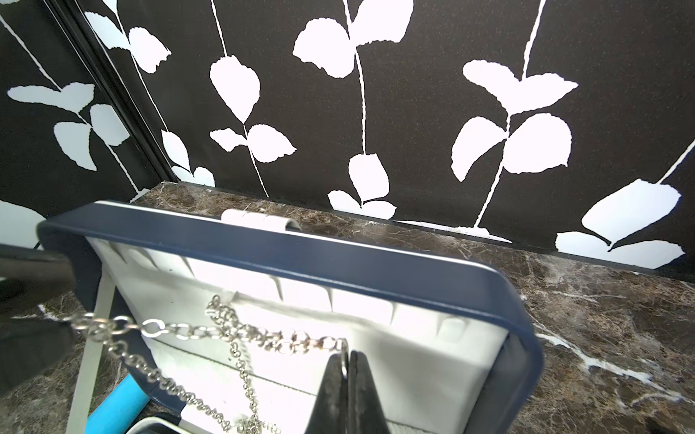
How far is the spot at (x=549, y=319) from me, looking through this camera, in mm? About 293mm
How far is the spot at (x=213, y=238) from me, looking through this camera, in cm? About 10.2cm
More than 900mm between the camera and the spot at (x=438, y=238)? Nope
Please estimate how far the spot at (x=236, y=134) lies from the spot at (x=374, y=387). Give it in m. About 0.498m
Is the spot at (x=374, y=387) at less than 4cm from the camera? Nope
